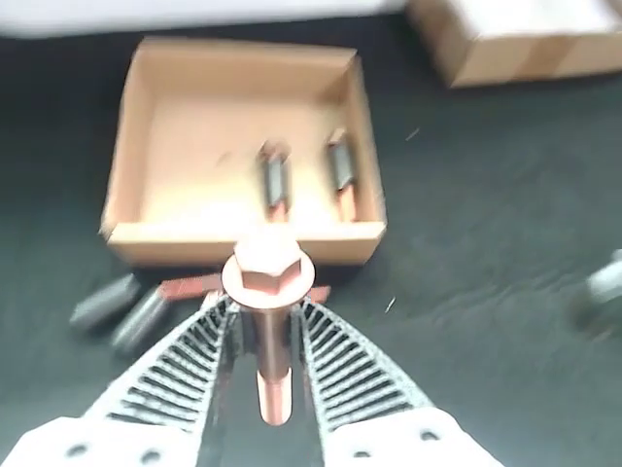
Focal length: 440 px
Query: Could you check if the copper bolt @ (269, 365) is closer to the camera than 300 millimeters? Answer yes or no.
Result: yes
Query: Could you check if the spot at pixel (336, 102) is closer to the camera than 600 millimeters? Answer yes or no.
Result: yes
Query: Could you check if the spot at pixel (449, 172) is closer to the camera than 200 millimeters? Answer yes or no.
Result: no
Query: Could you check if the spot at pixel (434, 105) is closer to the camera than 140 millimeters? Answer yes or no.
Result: no
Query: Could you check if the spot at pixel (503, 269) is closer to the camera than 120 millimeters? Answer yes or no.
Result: no
